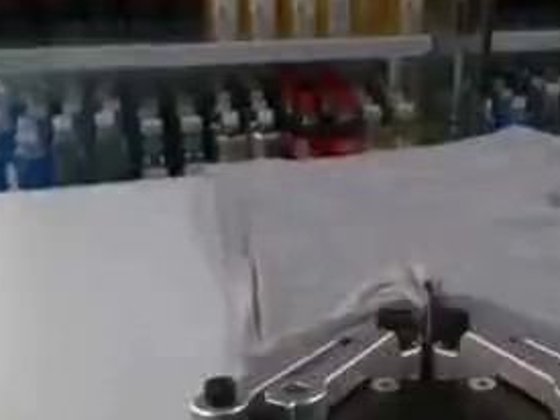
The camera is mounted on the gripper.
more distant of the spot at pixel (41,372) / the spot at pixel (485,253):
spot at pixel (485,253)
dist the spot at pixel (131,298) to the spot at pixel (31,337) (cm):
5.4
farthest of the spot at pixel (516,217) and the spot at pixel (31,337):
spot at pixel (516,217)
larger camera distance the spot at pixel (186,304) or the spot at pixel (47,172):
spot at pixel (47,172)
the spot at pixel (131,298) camera distance (cm):
40.4
distance from the spot at pixel (516,217) to the spot at pixel (485,253) (cm):
5.8
